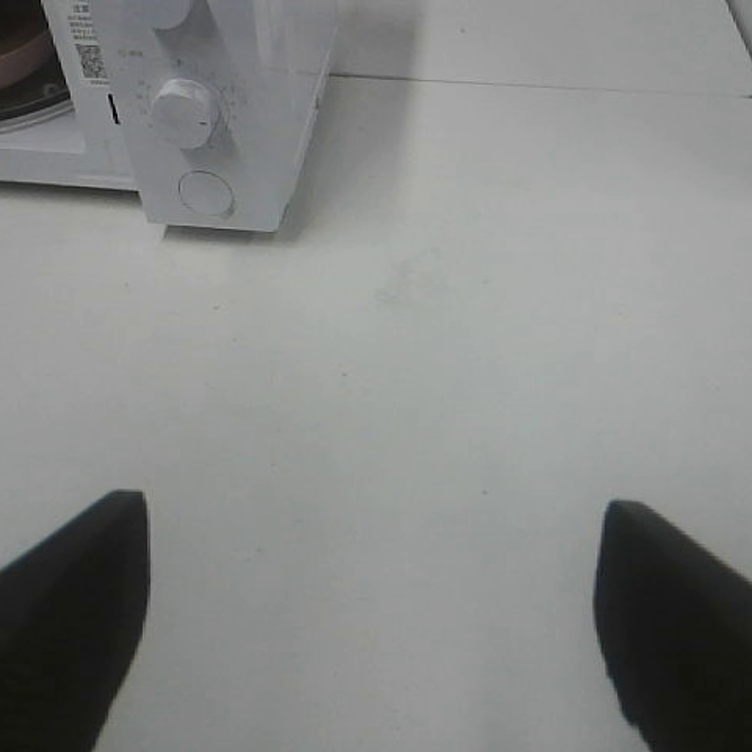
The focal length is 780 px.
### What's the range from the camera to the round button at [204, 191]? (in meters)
It's about 0.51 m away.

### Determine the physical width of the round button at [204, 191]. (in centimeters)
Around 3 cm across.

